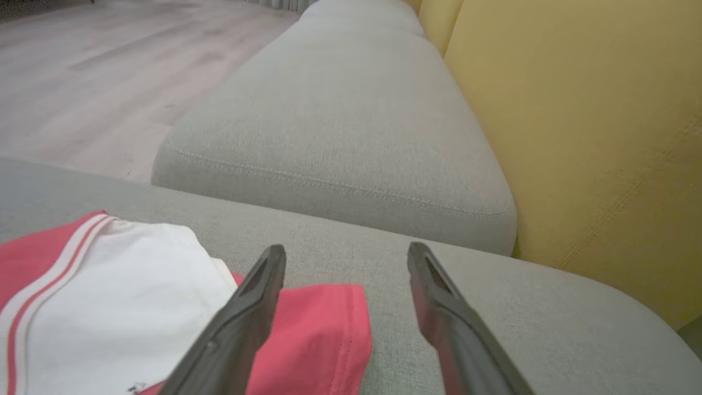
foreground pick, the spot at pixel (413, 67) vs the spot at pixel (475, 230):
spot at pixel (475, 230)
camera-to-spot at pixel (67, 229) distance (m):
0.20
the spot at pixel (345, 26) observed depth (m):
1.04
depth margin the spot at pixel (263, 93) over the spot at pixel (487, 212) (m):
0.09
